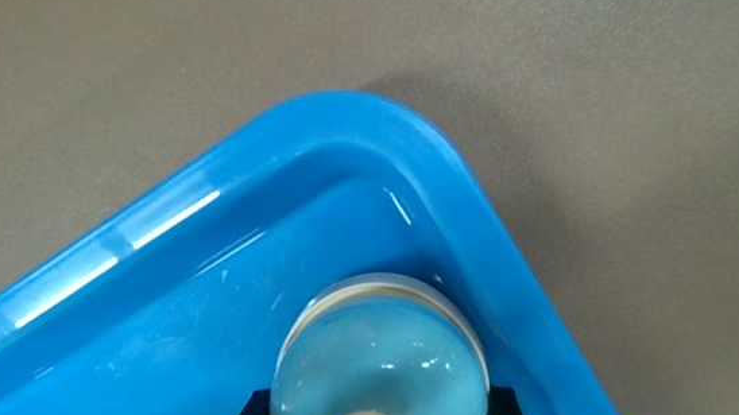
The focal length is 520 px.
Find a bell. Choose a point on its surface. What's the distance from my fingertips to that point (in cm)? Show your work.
Where the fingertips would meet: pixel (382, 410), depth ≈ 16.4 cm
Bell: pixel (379, 399), depth ≈ 12.2 cm
Forward = object depth - fingertip depth = 12.2 - 16.4 = -4.2 cm
Right of the fingertips ≈ 0.2 cm
Down from the fingertips ≈ -1.8 cm
Straight-line distance = √(forward² + right² + down²) = √((-4.2)² + 0.2² + (-1.8)²) = 4.6 cm
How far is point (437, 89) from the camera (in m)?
0.15
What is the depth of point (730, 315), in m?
0.16
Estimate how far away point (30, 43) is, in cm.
16.1
